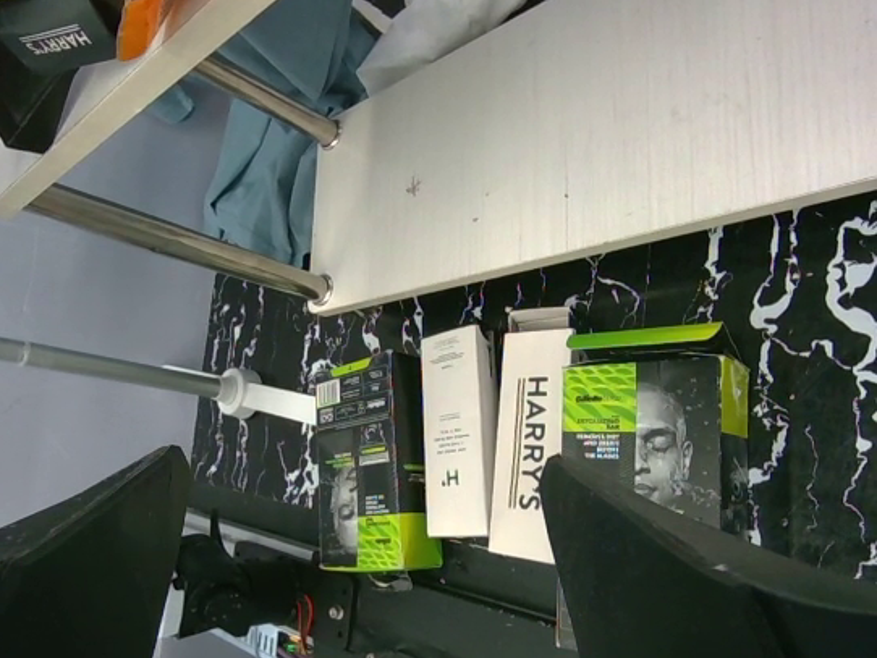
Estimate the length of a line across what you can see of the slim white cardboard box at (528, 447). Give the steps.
True size ≈ 17.9 cm
Edge pixels: (520, 556), (540, 309)
Size in pixels = √((540 - 520)² + (556 - 309)²) = 248 px
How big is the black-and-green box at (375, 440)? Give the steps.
True size ≈ 17.9 cm
Edge pixels: (372, 358), (381, 572)
Size in pixels = √((381 - 372)² + (572 - 358)²) = 214 px
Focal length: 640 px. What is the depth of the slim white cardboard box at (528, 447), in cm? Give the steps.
Depth = focal length × true size / size in pixels = 640 × 17.9 / 248 = 46.2 cm
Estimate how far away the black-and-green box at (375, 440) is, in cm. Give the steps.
Depth = focal length × true size / size in pixels = 640 × 17.9 / 214 = 53.5 cm
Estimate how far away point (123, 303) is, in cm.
84.3
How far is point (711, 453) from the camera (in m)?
0.351
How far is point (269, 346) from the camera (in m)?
0.754
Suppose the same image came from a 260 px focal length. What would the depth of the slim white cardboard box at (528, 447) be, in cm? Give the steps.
Depth = focal length × true size / size in pixels = 260 × 17.9 / 248 = 18.8 cm
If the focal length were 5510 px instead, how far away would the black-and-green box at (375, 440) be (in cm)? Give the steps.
Depth = focal length × true size / size in pixels = 5510 × 17.9 / 214 = 460.9 cm
